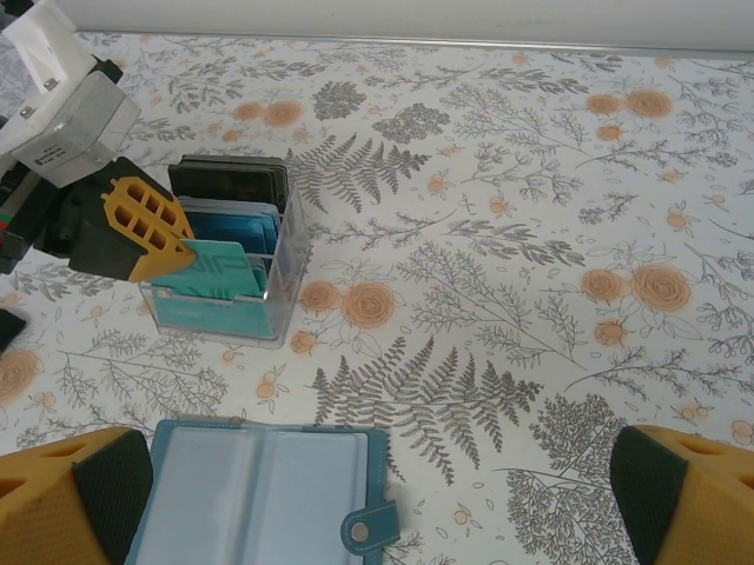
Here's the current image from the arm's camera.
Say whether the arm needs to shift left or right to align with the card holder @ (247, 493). Left
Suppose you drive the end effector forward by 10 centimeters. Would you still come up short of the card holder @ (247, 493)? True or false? True
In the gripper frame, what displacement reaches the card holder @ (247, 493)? 8.3 centimeters left; 17.9 centimeters down; 13.4 centimeters forward
